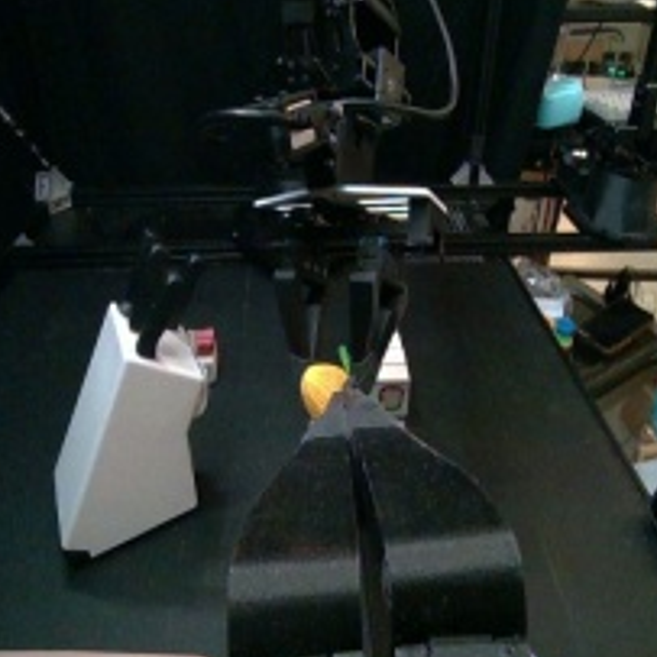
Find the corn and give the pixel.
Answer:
(322, 393)

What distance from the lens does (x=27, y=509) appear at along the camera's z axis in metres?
0.432

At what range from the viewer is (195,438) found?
49.0 centimetres

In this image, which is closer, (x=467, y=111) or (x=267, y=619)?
(x=267, y=619)

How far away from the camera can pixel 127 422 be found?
36.7 cm

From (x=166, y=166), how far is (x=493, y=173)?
0.547 meters

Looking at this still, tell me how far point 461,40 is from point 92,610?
2.469ft

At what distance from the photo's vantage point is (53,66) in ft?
2.474

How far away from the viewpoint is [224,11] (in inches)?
29.51

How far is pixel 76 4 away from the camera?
73.2cm

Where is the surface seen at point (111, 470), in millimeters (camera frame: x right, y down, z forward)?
(-160, 79, 375)

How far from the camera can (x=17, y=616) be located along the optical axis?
1.212 feet

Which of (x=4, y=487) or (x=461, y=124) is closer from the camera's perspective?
(x=4, y=487)

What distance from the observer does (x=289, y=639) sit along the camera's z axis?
0.070 meters

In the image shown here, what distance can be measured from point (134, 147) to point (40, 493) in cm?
49.3

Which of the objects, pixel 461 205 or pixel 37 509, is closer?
pixel 37 509

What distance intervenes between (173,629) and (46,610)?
0.097m

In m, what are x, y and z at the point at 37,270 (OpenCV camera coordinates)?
(-0.398, -0.060, 0.698)
